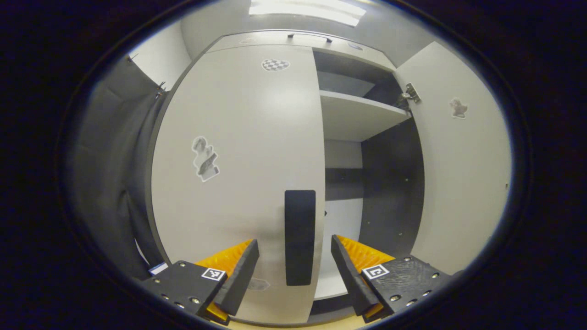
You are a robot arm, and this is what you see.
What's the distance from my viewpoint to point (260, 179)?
~167 mm
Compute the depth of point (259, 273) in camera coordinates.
~147 mm
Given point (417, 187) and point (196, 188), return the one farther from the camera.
point (417, 187)
